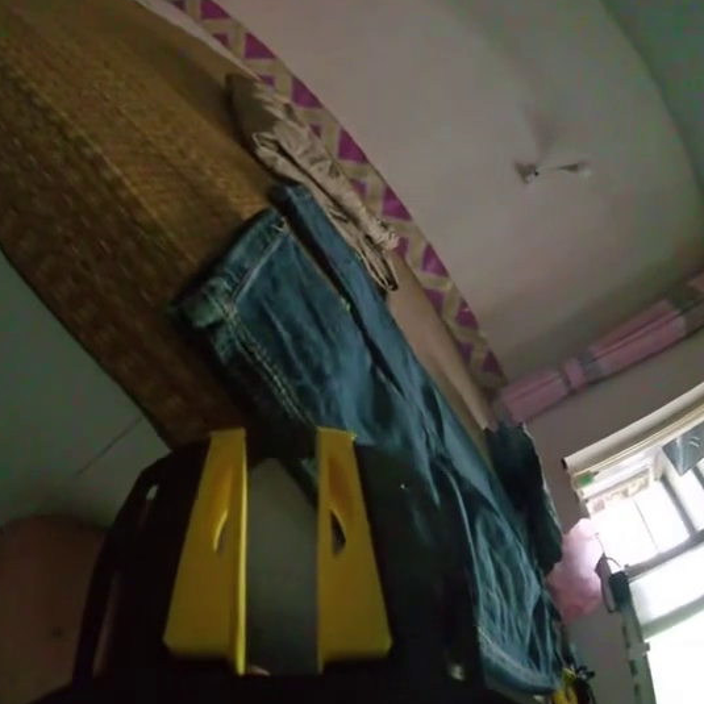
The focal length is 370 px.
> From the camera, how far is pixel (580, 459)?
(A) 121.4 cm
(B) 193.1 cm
(B)
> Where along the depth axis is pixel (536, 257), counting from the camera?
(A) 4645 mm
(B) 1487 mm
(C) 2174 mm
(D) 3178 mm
(C)
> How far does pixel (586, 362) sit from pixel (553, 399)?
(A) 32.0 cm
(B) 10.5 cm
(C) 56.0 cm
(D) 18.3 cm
(A)
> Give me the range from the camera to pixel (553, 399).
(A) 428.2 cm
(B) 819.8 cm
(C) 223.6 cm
(C)
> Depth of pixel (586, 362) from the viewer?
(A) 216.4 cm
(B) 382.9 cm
(A)
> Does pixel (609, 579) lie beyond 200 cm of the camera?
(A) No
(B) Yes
(A)
